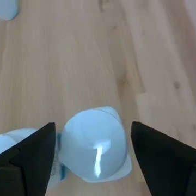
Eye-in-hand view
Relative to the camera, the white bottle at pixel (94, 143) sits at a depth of 98 millimeters.
